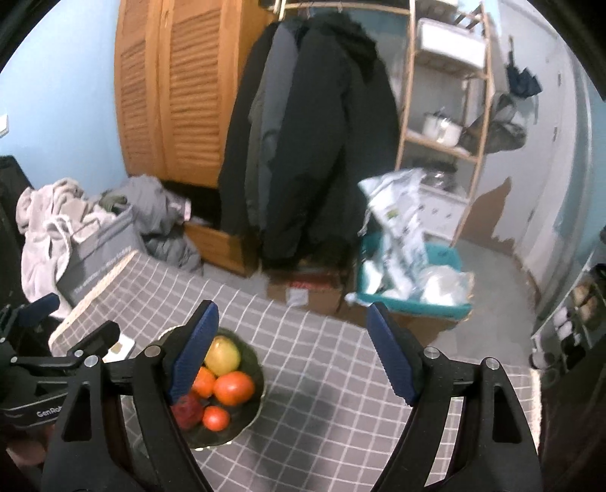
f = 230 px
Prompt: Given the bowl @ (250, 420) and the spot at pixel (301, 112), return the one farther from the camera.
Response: Of the pair the bowl @ (250, 420) and the spot at pixel (301, 112), the one farther out is the spot at pixel (301, 112).

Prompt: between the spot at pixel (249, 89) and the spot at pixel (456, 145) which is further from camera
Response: Looking at the spot at pixel (249, 89) and the spot at pixel (456, 145), the one further back is the spot at pixel (456, 145).

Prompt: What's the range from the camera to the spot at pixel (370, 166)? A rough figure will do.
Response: From the viewpoint of this photo, the spot at pixel (370, 166) is 58 centimeters away.

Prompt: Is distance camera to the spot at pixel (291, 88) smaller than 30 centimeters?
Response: nope

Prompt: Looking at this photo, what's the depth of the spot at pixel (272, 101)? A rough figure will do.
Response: The spot at pixel (272, 101) lies at roughly 52 centimeters from the camera.

